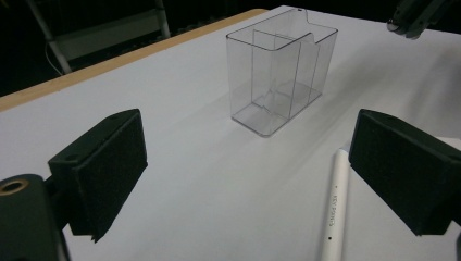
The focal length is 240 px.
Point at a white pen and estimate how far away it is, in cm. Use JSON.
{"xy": [338, 220], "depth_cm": 18.0}
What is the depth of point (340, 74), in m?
0.367
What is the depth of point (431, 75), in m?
0.350
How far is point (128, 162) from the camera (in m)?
0.081
